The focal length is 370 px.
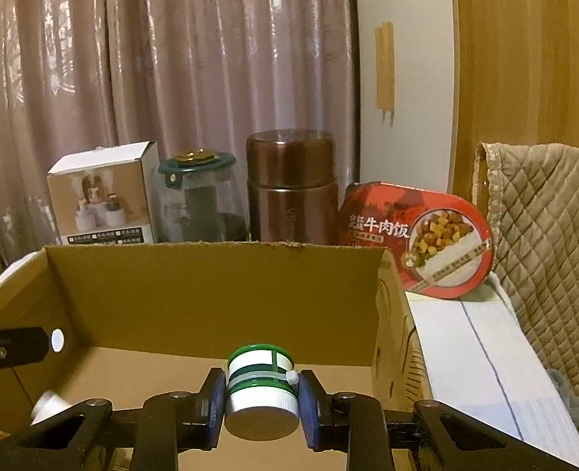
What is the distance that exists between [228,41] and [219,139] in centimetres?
35.1

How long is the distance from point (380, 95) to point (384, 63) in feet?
0.293

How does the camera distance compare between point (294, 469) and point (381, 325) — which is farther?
point (381, 325)

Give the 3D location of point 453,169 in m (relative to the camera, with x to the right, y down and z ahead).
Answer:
(0.253, -0.107, 0.540)

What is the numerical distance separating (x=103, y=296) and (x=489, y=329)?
43.1cm

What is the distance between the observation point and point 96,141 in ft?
4.214

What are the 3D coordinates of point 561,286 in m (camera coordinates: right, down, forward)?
(0.475, 0.070, 0.526)

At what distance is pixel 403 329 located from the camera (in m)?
0.212

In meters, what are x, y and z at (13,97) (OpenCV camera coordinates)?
(-1.111, -0.619, 1.182)

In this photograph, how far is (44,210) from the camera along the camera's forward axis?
1.383 m

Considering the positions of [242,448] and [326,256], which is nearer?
[242,448]

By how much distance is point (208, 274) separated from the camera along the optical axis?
1.056 feet

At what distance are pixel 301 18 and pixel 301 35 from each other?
0.198 feet

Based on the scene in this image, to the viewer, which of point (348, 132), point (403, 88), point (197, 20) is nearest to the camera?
point (403, 88)

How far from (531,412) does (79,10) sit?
1.650 m

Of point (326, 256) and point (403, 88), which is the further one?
point (403, 88)

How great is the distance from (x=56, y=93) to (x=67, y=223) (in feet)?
3.662

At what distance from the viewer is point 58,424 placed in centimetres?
6.5

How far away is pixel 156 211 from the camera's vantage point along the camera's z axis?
1.547ft

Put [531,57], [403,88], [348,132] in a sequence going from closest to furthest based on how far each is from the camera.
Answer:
1. [531,57]
2. [403,88]
3. [348,132]

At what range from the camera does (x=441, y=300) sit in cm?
44.9

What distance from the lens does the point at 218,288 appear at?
0.326m

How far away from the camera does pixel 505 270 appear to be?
0.517 metres
